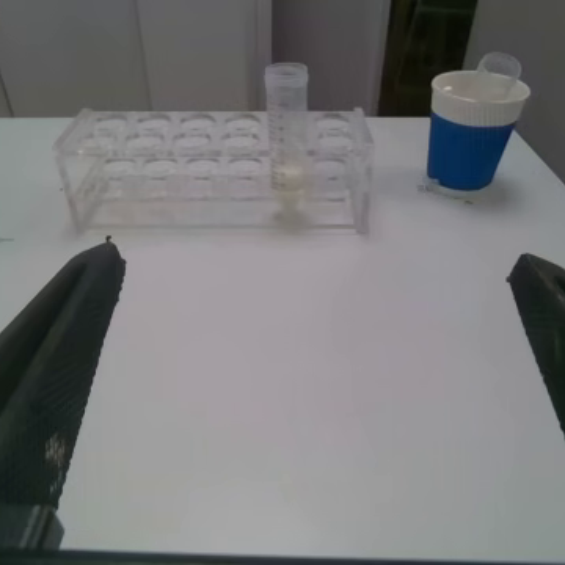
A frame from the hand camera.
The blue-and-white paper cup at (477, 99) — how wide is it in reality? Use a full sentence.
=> A grasp on the blue-and-white paper cup at (477, 99) requires a jaw opening of about 0.064 m.
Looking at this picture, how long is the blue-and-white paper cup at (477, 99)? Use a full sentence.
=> Tip to tip, the blue-and-white paper cup at (477, 99) measures about 0.099 m.
